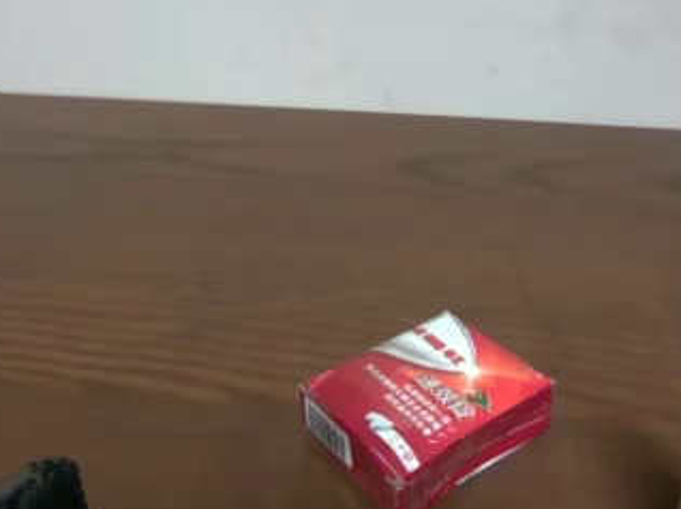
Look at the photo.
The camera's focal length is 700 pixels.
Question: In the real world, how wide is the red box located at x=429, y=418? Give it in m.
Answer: About 0.086 m

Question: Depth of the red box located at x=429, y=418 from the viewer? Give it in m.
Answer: About 0.275 m

